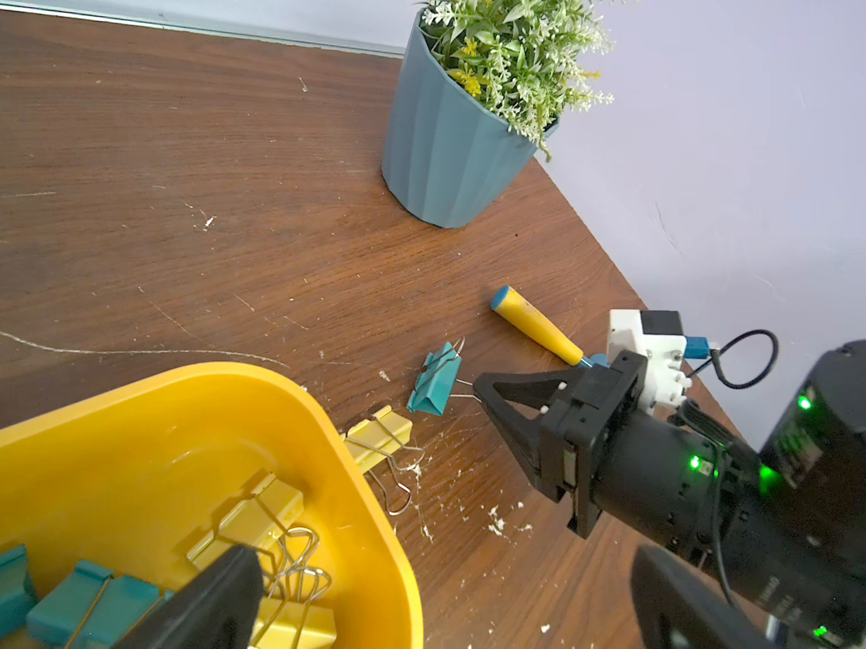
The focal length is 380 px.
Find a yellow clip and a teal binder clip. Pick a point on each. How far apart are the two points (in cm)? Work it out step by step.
Yellow clip: at (378, 434), depth ~ 24.7 cm
Teal binder clip: at (433, 378), depth ~ 28.8 cm
Gap in the image plane ~ 4.5 cm
Depth gap = 28.8 - 24.7 = 4.1 cm
Distance = sqrt(gap in the image plane**2 + depth gap**2) = sqrt(4.5**2 + 4.1**2) = 6.1 cm
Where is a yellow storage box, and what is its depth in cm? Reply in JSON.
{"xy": [187, 390], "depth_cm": 16.8}
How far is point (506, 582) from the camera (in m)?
0.258
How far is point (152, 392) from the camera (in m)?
0.155
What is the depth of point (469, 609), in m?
0.240
